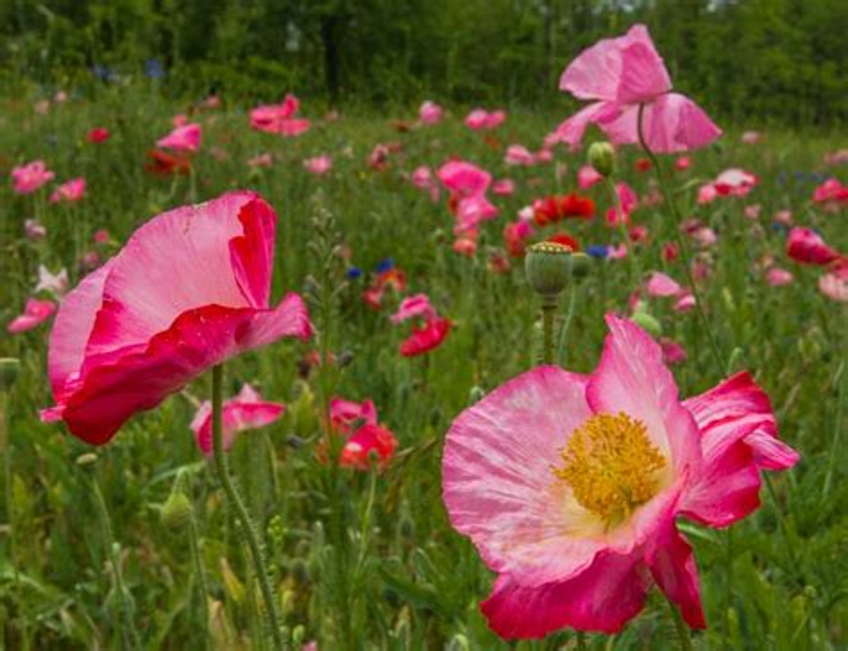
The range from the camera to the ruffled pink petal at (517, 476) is 0.42 m.
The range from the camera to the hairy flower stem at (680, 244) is 0.63 m.
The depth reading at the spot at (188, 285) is 0.42 m.
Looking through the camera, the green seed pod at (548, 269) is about 0.45 m away.
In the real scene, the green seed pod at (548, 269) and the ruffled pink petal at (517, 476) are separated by 0.06 m, point to point.
